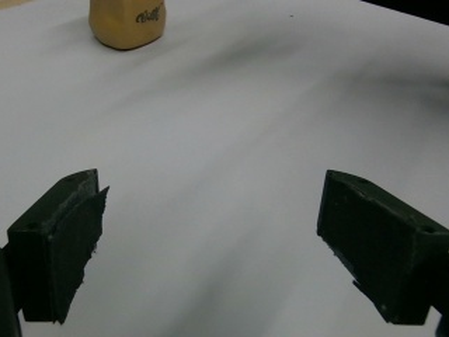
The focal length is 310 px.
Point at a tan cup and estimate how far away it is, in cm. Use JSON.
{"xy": [126, 21], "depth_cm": 30.2}
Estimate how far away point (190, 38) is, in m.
0.358
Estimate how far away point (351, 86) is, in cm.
32.0
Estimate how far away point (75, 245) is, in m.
0.077
